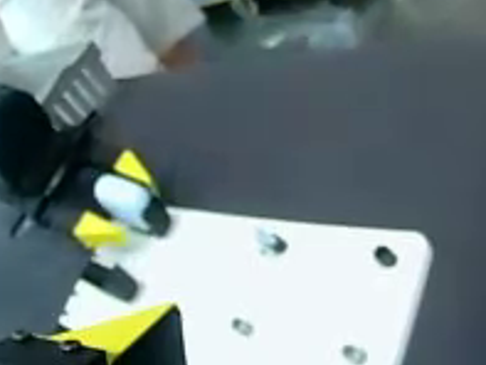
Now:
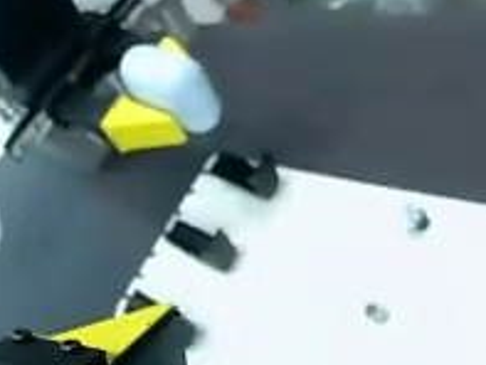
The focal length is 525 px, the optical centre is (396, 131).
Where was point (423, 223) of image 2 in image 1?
[281, 247]
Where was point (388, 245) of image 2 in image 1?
[256, 269]
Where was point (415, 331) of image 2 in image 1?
[275, 342]
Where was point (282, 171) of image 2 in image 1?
[177, 209]
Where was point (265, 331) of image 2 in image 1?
hidden
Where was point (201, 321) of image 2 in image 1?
hidden
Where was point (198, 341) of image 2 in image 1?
hidden
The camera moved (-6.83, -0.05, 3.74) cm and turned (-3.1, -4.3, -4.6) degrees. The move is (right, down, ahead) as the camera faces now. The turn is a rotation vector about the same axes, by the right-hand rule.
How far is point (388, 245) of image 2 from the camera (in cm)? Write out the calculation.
Same point in image 1: (256, 269)
Lens distortion: too large to triangulate
Depth by eye ≈ 29.8 cm
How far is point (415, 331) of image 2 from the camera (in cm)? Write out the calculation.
Same point in image 1: (275, 342)
Lens distortion: too large to triangulate
Depth by eye ≈ 25.6 cm
